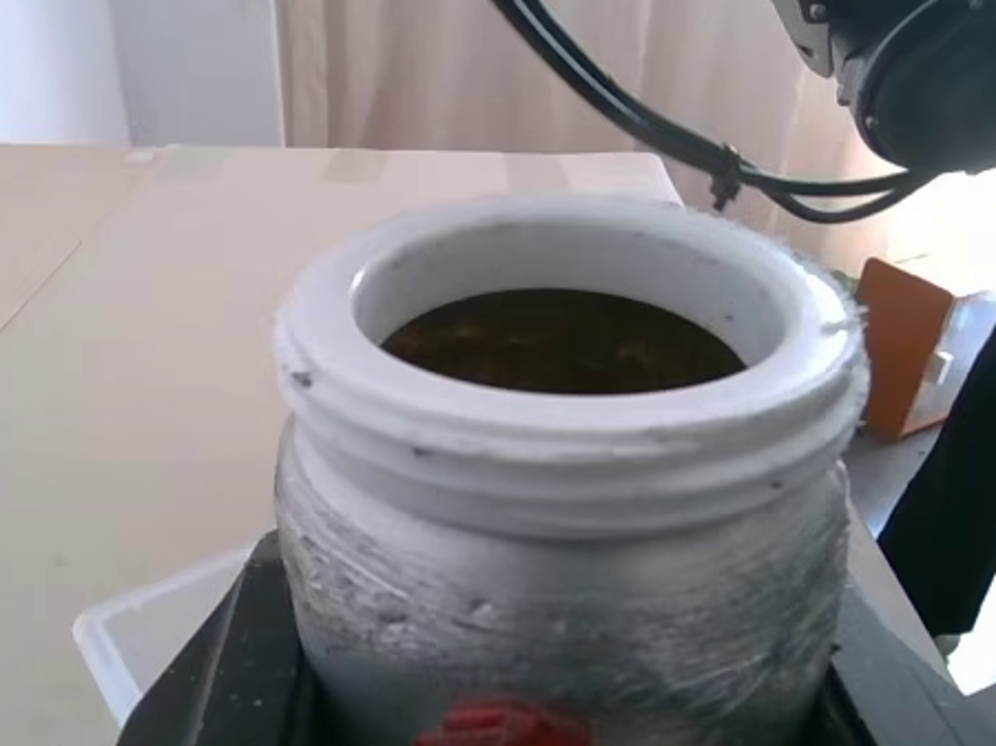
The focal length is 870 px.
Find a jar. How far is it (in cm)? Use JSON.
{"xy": [600, 561], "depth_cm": 5.4}
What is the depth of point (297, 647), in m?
0.068
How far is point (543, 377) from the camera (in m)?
0.076
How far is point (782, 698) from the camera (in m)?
0.062
